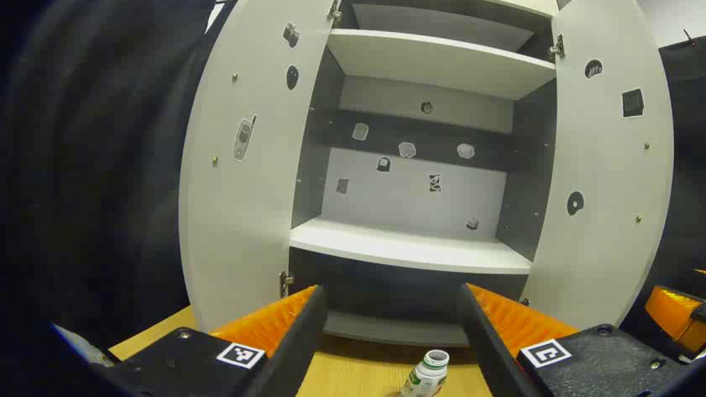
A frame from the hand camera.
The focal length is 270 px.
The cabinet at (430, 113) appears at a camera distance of 66 centimeters.
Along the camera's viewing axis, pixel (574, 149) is 31 centimeters out.
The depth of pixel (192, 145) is 20 centimeters.
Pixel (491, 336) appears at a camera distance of 9 centimeters.
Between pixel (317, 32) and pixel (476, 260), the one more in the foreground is pixel (317, 32).
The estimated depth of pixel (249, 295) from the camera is 34 centimeters.
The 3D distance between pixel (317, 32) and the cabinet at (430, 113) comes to 40 centimeters.
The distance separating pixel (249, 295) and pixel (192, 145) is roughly 24 centimeters.
